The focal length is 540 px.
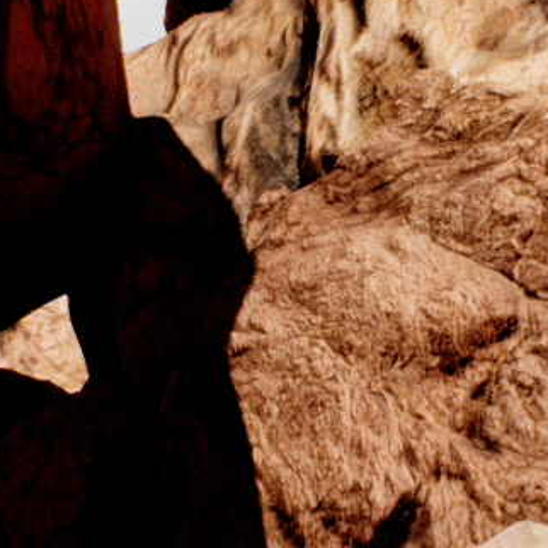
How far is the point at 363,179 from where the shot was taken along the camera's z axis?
546 cm

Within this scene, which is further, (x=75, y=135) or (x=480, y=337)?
(x=75, y=135)

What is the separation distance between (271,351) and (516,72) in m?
3.84

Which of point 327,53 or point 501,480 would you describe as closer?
point 501,480

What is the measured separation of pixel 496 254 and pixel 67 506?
4630 millimetres

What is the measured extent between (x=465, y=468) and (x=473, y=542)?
44 centimetres

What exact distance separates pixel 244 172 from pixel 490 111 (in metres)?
3.40

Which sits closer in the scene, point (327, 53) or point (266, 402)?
point (266, 402)

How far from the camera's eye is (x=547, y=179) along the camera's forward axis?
4.14 meters

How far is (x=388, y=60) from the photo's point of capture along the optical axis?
244 inches

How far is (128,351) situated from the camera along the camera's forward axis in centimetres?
575

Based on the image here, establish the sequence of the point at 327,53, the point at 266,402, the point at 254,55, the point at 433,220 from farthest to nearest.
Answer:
1. the point at 254,55
2. the point at 327,53
3. the point at 433,220
4. the point at 266,402

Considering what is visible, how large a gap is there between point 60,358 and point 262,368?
29998 millimetres

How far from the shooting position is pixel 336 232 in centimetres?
500

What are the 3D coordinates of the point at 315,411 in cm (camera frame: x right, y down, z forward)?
(29, 96, 377)

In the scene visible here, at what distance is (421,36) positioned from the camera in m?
6.07

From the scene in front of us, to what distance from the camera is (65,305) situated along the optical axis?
115 ft

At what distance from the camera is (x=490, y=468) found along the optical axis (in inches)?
139

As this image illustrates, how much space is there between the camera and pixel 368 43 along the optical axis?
6.27 m

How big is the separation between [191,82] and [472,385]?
7.51 m

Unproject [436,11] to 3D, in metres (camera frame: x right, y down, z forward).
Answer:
(1.84, -2.96, 6.19)

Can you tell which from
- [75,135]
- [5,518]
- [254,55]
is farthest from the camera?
[254,55]

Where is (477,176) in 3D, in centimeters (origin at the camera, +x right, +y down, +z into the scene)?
(163, -78, 434)
